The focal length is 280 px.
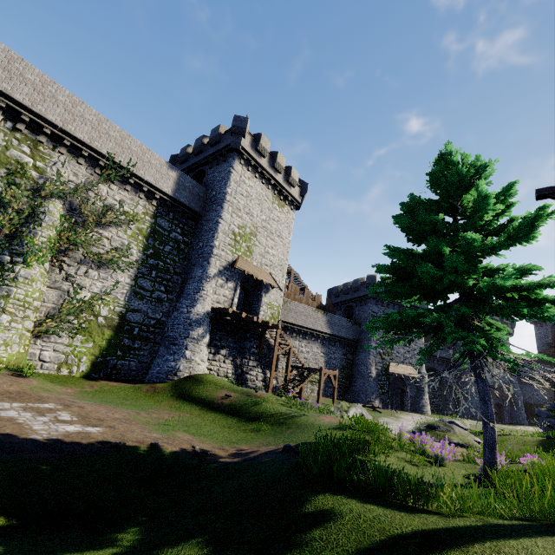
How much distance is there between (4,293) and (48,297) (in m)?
2.25

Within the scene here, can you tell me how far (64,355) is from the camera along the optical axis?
1622 cm

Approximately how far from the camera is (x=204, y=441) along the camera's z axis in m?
9.39

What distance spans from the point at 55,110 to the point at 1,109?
2.43 meters

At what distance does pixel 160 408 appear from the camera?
1405 cm

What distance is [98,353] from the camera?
17.6 m

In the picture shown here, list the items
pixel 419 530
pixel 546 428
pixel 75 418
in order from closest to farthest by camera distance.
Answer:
pixel 419 530 → pixel 75 418 → pixel 546 428

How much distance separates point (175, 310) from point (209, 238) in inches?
241

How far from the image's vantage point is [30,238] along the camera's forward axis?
590 inches

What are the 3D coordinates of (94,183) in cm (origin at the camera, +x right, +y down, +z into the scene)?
(-1200, -616, 1816)

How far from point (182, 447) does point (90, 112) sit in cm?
2062

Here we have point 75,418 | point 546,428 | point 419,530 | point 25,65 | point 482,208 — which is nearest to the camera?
point 419,530

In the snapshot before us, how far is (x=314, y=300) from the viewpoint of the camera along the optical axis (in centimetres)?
3609

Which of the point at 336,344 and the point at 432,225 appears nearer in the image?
the point at 432,225

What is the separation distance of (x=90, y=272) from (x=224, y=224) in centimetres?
997

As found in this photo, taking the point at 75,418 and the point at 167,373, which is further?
the point at 167,373

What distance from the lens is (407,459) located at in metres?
8.69

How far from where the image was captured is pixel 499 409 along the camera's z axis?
4341 centimetres

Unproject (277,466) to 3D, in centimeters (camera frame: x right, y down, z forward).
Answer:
(-1, 417, 611)

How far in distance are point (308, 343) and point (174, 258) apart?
1865 cm

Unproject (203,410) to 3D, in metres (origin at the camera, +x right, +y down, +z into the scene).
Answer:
(-3.81, 6.84, 14.27)

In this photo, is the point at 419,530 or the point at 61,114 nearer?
the point at 419,530

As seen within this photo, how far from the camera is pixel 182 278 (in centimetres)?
2264
